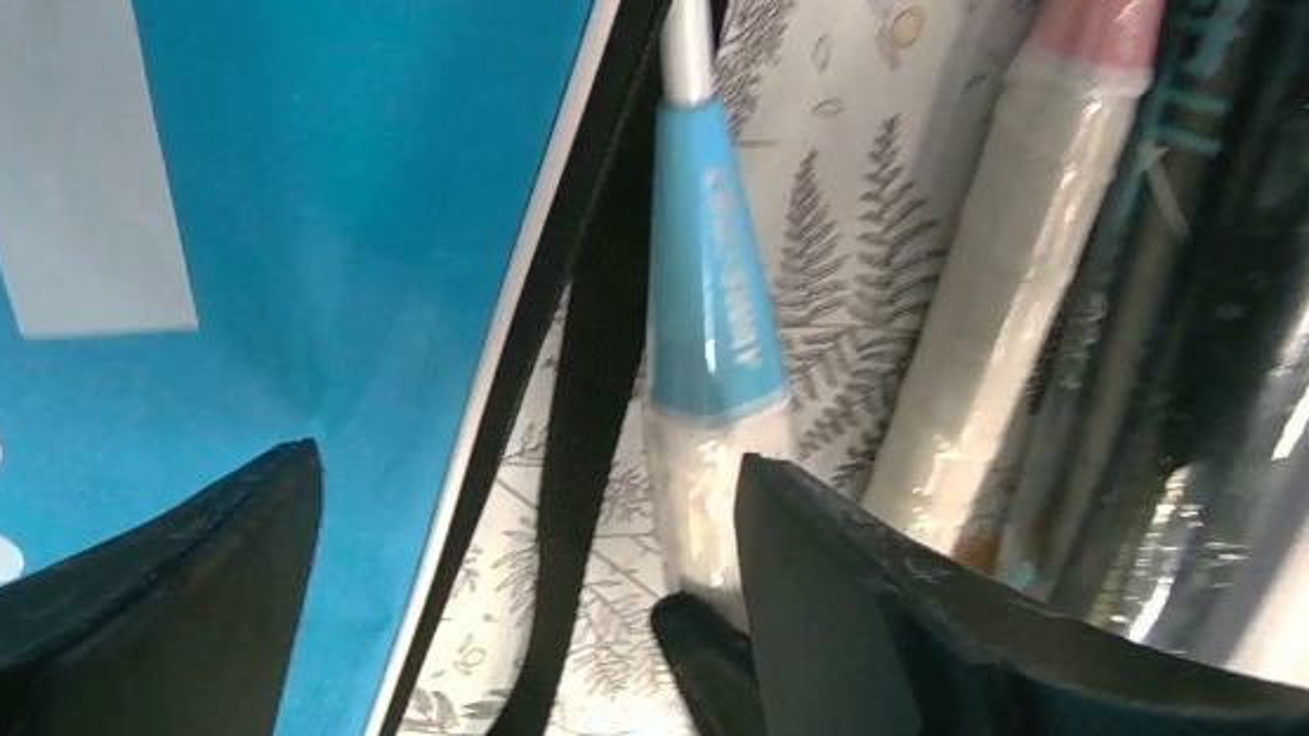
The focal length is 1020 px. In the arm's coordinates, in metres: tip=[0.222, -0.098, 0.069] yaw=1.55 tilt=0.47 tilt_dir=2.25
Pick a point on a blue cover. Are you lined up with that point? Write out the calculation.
Blue cover: pixel (31, 204)
Going straight down, the gripper lands at: (480, 399)
Gap right in the image ~ -0.059 m
Gap up in the image ~ 0.038 m
Image right, in the arm's axes = (cos(yaw), sin(yaw)) = (cos(1.55), sin(1.55)) = (0.021, 1.000)
Image up, in the arm's axes = (-sin(yaw), cos(yaw)) = (-1.000, 0.021)
Move = gap right * image right + gap up * image up = -0.059 * (0.021, 1.000) + 0.038 * (-1.000, 0.021) = (-0.039, -0.058) m
Goal = tip + move = (0.222, -0.098) + (-0.039, -0.058) = (0.183, -0.156) m
Length of the move = sqrt((-0.039)**2 + (-0.058)**2) = 0.070 m
Lined up (within 0.02 m)? 0.070 >= 0.02, so no
